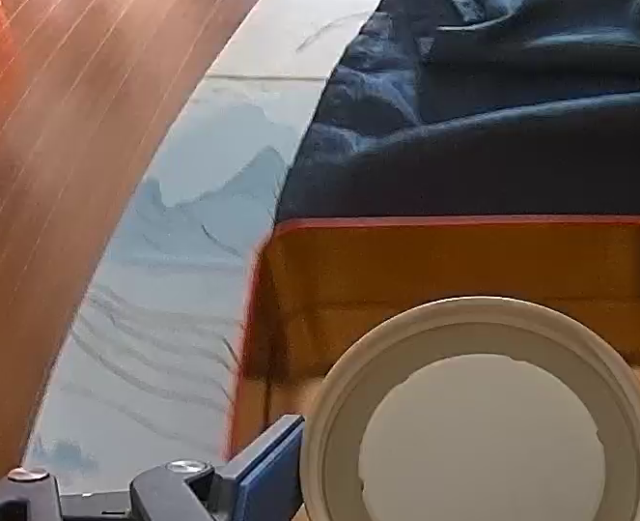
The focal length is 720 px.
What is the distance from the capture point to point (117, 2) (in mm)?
2047

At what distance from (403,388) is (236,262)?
0.204 m

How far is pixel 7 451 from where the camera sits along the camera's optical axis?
3.697 ft

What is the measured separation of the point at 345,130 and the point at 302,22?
12.3cm

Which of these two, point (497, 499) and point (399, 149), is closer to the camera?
point (497, 499)

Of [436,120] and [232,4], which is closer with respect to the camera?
[436,120]

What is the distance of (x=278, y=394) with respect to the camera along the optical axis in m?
0.282

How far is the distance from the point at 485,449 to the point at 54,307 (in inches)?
51.10

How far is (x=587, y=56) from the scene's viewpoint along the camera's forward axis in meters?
0.395

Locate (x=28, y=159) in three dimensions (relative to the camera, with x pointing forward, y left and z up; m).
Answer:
(1.608, 0.698, 0.229)

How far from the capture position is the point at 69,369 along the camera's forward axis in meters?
0.312

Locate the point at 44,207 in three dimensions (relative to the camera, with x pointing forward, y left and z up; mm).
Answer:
(1494, 602, 111)

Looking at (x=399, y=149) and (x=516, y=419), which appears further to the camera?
(x=399, y=149)

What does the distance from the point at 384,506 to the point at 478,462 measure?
20 millimetres

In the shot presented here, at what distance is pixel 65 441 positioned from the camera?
289 millimetres

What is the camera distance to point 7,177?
5.177 ft

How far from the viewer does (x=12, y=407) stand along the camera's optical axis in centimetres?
118.4
